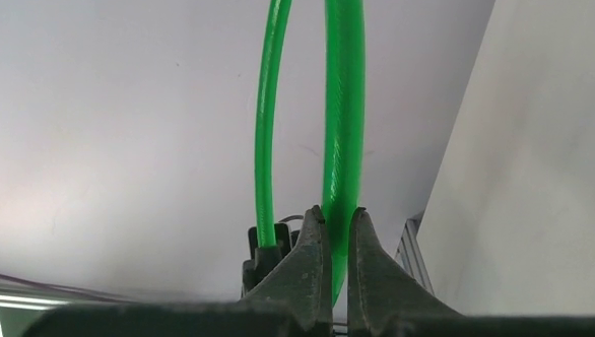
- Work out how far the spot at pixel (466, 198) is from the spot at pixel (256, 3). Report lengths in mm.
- Approximately 423 mm.
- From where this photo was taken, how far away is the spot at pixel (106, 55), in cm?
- It's roughly 72.3 cm from the lens.
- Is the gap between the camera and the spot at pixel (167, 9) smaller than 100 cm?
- yes
